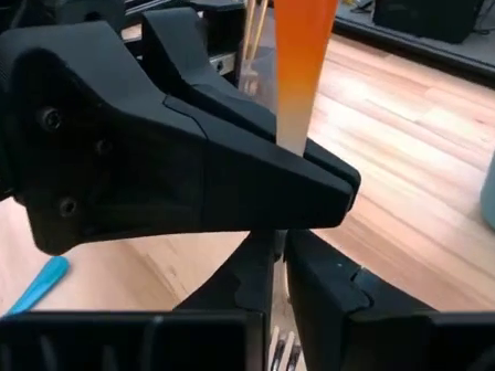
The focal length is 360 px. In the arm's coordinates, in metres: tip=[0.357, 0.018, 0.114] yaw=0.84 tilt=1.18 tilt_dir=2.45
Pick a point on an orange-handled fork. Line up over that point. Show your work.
Orange-handled fork: pixel (299, 50)
Where the gripper would land: (283, 235)
Gap right in the picture ~ 0.005 m
Gap up in the picture ~ 0.007 m
Picture right, in the arm's axes = (cos(yaw), sin(yaw)) = (cos(0.84), sin(0.84)) = (0.667, 0.745)
Picture up, in the arm's axes = (-sin(yaw), cos(yaw)) = (-0.745, 0.667)
Move = gap right * picture right + gap up * picture up = 0.005 * (0.667, 0.745) + 0.007 * (-0.745, 0.667) = (-0.002, 0.008) m
Target = tip + move = (0.357, 0.018) + (-0.002, 0.008) = (0.355, 0.026) m
Length of the move = sqrt((-0.002)**2 + 0.008**2) = 0.008 m
Lined up to begin with (within 0.02 m)? 0.008 < 0.02, so yes
